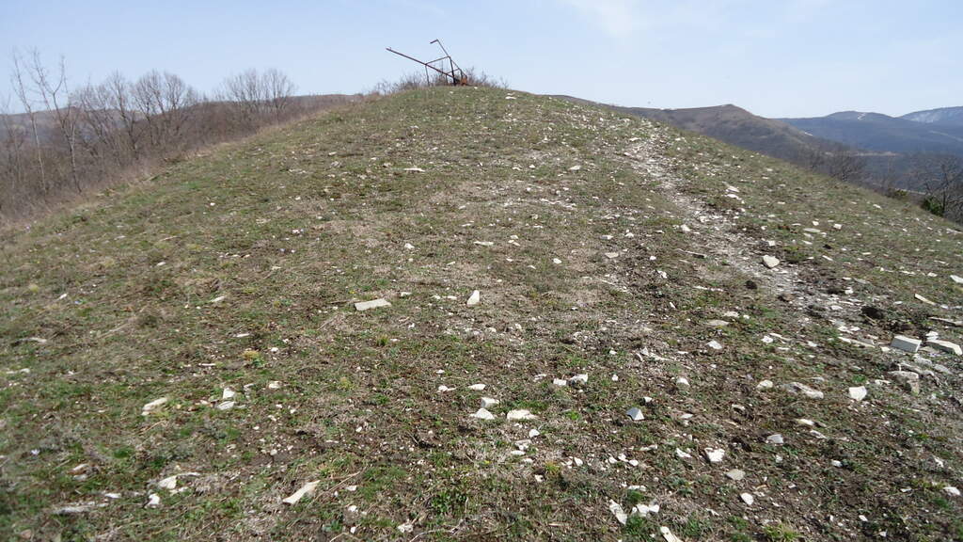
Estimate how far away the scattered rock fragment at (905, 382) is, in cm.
311.5
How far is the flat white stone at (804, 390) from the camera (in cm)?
303.3
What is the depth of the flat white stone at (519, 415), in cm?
281.1
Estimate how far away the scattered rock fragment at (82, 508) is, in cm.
210.5
